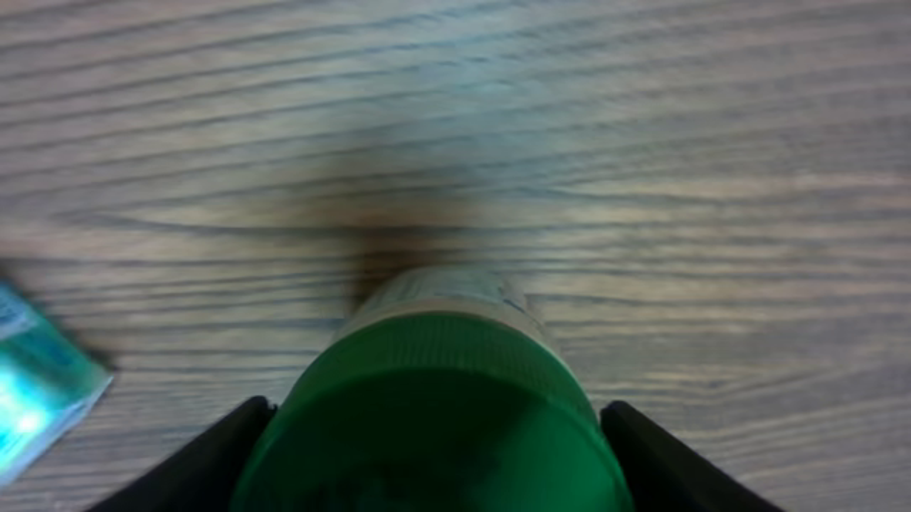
What's the distance between the gripper's fingertips and the green-lidded jar @ <434, 420>? In metres, please. Answer: Close to 0.034m.
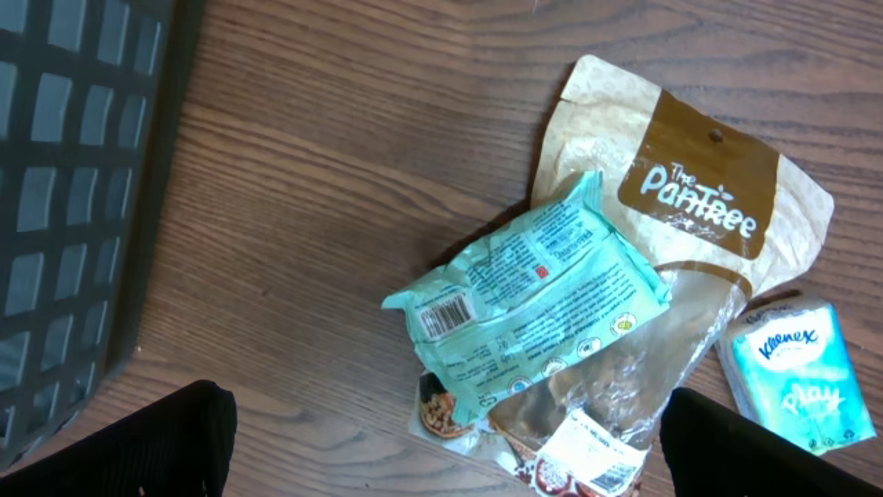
What's the distance between the gripper's fingertips and the brown PanTree pouch? In metres, please. Answer: Close to 0.177m.
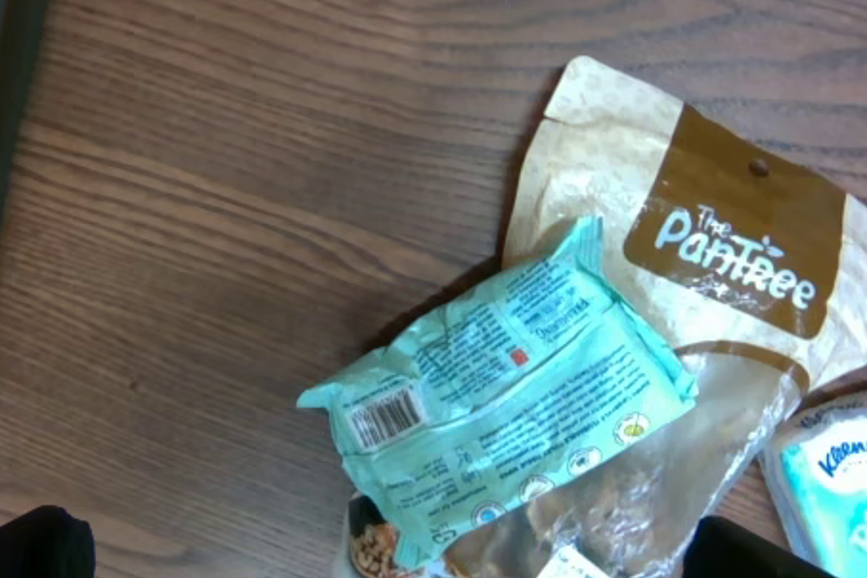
What's the distance between the gripper's fingertips and the brown PanTree pouch? In metres, please. Answer: Close to 0.176m.
